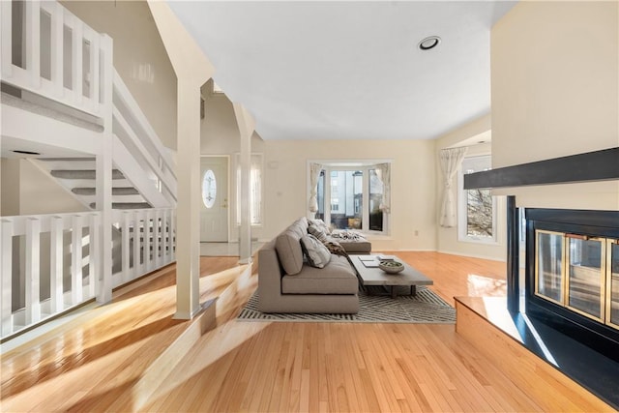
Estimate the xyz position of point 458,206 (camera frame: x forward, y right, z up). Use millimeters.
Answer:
(5172, 3029, 0)

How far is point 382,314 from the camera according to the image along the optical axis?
2.44 m

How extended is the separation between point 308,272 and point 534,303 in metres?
1.82

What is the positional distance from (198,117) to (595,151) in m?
2.66

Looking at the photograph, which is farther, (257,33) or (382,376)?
(257,33)

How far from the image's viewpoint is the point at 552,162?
4.60 ft

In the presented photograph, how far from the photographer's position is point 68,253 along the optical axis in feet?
11.0

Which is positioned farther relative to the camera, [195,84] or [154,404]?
[195,84]

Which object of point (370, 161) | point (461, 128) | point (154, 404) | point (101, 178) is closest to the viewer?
point (154, 404)

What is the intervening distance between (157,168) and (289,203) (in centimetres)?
282

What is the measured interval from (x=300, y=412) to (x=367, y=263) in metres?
2.05

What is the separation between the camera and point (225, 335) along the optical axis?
6.88ft

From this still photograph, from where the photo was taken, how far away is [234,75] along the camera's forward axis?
289 centimetres

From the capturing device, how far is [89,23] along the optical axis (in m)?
3.64

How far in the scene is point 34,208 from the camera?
306 cm

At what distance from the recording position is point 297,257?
2449 millimetres

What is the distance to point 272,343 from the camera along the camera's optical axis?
1.97 meters

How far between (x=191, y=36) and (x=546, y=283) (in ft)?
11.2

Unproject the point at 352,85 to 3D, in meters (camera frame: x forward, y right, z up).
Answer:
(3.09, 0.52, 1.46)

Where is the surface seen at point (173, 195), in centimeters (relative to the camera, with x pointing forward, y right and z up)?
(422, -225, 18)

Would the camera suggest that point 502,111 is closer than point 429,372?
No

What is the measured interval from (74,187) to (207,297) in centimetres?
235

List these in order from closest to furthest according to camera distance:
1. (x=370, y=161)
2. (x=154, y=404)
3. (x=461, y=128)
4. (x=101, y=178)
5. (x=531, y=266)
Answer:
(x=154, y=404) < (x=531, y=266) < (x=101, y=178) < (x=461, y=128) < (x=370, y=161)
